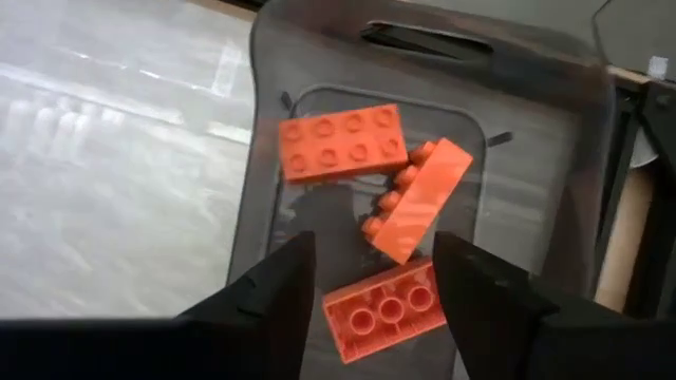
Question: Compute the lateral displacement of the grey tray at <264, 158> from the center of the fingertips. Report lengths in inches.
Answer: 2.1 in left

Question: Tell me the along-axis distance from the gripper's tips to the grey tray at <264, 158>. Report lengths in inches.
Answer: 4.0 in

